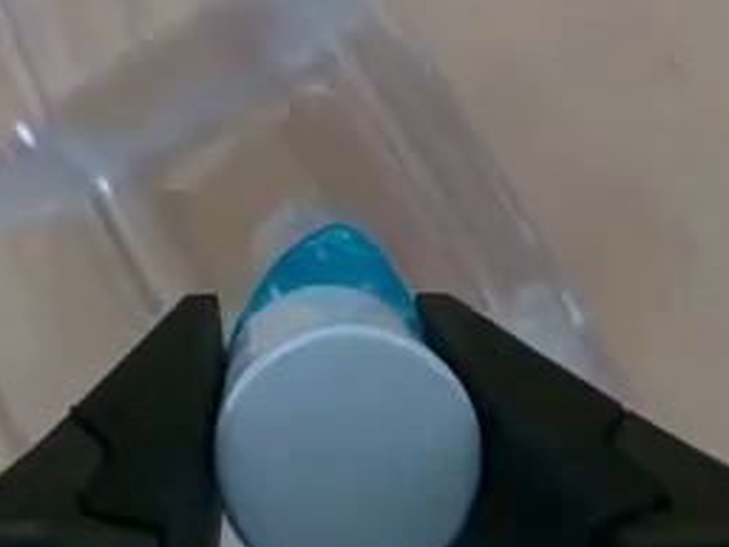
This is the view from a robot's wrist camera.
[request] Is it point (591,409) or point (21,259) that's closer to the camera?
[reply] point (591,409)
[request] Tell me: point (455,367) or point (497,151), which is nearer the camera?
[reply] point (455,367)
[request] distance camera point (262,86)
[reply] around 18.7 centimeters
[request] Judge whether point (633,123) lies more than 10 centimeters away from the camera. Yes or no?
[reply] yes
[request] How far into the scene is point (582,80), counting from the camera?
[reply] around 18.9 centimeters
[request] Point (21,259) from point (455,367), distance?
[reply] around 13.1 centimeters
